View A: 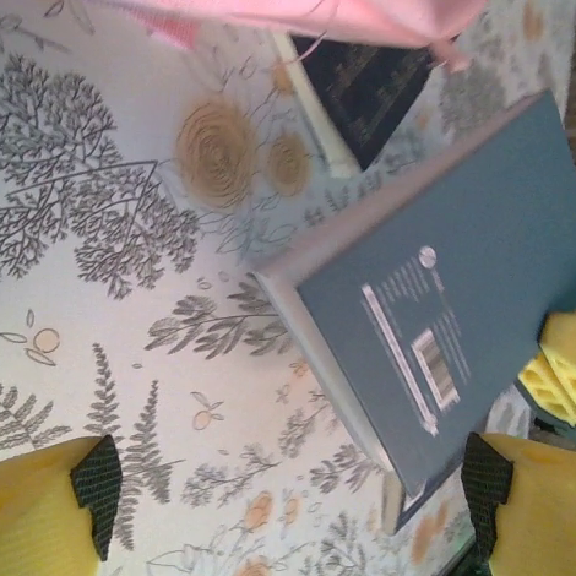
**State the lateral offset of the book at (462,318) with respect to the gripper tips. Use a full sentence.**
Measured sideways from the fingers, the position of the book at (462,318) is 6.4 centimetres right.

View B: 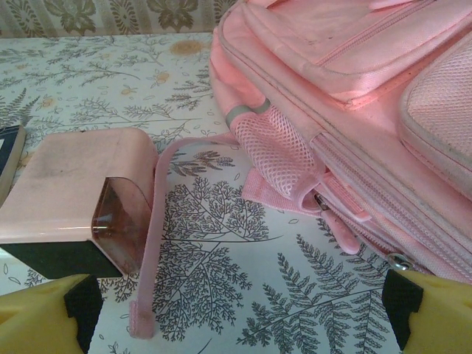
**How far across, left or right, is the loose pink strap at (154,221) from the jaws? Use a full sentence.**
The left-right offset of the loose pink strap at (154,221) with respect to the end effector is 4.9 centimetres left.

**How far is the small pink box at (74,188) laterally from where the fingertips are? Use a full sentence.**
To line the gripper up with the small pink box at (74,188), it needs to move 8.3 centimetres left.

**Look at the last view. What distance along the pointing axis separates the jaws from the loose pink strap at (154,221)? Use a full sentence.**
The approach depth from the fingertips to the loose pink strap at (154,221) is about 7.2 centimetres.

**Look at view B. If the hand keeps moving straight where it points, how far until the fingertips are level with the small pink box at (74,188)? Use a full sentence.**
Looking down the gripper's axis, the fingertips are behind the small pink box at (74,188) by 6.0 centimetres.

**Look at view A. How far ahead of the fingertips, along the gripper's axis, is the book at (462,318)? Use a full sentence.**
In the gripper's forward direction, the gap from the tips to the book at (462,318) measures 8.1 centimetres.

